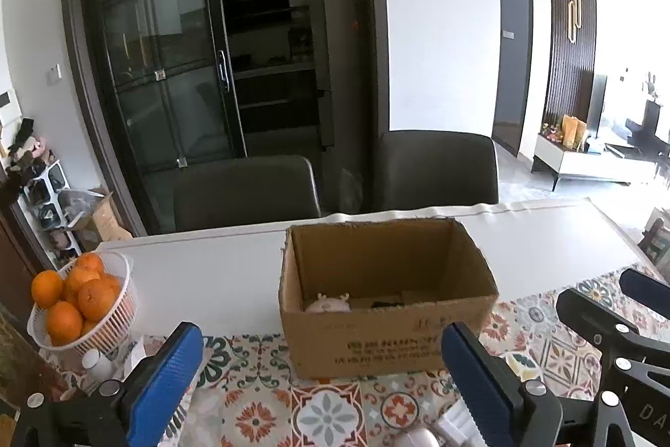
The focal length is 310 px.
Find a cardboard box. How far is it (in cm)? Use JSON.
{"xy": [428, 266], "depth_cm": 44.1}
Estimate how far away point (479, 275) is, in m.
0.33
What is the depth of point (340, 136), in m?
1.63
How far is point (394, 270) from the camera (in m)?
0.45
